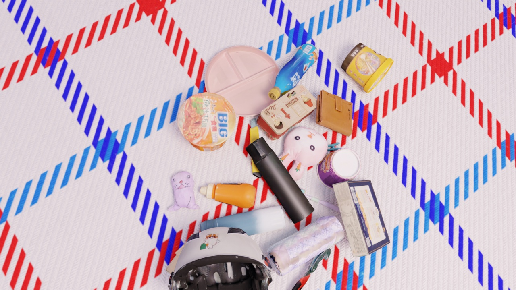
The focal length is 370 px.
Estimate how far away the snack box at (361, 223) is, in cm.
96.0
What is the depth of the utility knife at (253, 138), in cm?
105.4
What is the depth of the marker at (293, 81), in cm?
112.2
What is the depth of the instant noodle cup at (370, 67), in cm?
110.8
